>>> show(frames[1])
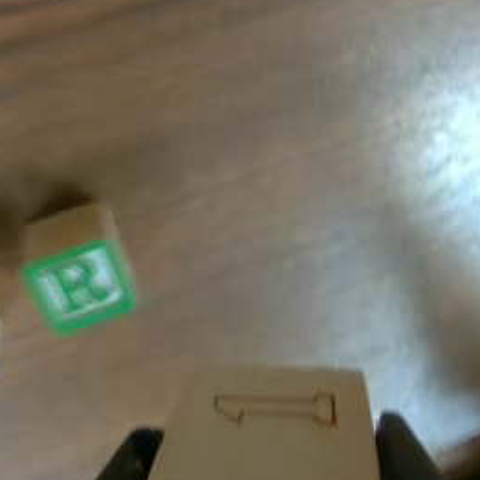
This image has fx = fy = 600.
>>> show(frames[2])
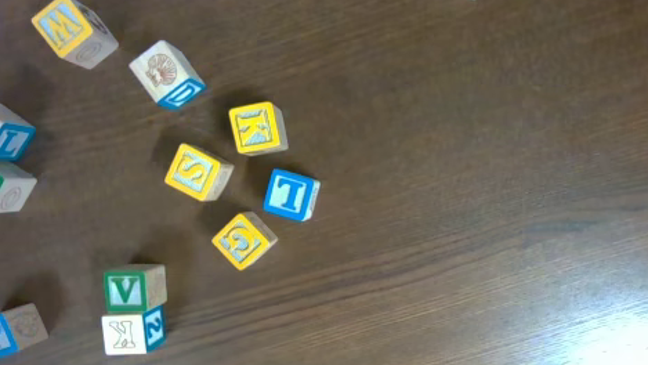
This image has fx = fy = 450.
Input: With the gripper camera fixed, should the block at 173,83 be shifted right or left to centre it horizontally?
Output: right
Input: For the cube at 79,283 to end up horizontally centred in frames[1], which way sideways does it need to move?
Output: right
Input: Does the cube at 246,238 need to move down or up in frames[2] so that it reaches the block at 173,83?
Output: up
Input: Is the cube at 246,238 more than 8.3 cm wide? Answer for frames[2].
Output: No
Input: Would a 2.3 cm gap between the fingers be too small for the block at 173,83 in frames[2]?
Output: Yes
